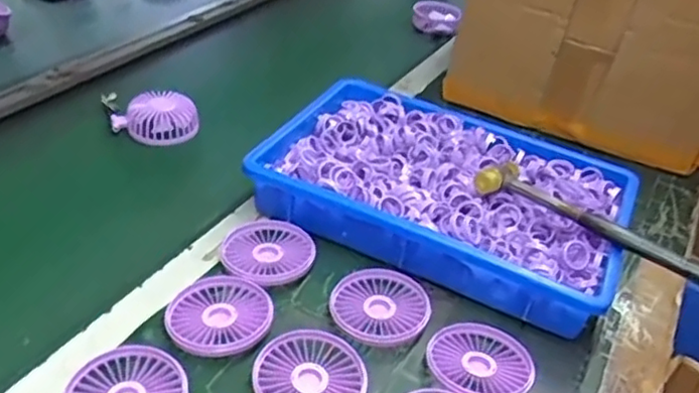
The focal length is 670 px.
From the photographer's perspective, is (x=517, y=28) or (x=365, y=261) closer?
(x=365, y=261)

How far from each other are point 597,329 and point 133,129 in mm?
570

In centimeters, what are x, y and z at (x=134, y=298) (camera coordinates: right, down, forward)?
(-19.1, 9.1, 59.2)

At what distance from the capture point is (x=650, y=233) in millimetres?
768

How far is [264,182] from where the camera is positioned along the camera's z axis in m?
0.654

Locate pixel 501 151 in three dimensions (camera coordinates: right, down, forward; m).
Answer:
(0.172, -0.051, 0.757)

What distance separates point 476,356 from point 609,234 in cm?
18.3

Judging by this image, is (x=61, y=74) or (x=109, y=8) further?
(x=109, y=8)

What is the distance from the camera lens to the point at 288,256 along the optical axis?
632 mm

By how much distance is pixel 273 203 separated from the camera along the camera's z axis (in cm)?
67.5

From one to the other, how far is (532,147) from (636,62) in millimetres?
208

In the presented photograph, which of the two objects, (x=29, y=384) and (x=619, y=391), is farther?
(x=619, y=391)

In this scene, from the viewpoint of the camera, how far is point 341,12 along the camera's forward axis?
1.476 m

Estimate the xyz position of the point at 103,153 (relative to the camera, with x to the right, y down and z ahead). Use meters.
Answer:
(-0.344, -0.060, 0.933)

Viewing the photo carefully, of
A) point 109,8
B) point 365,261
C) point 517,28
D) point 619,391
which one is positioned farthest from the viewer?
point 109,8

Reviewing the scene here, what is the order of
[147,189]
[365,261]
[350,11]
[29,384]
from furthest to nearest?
1. [350,11]
2. [147,189]
3. [365,261]
4. [29,384]

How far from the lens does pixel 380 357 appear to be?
0.561 metres

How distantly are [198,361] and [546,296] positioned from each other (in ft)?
0.984

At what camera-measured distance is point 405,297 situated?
60.8cm

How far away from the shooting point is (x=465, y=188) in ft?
2.131

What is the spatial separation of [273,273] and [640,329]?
1.136 feet

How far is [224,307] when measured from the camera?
1.870 feet

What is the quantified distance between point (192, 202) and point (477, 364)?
56.9cm
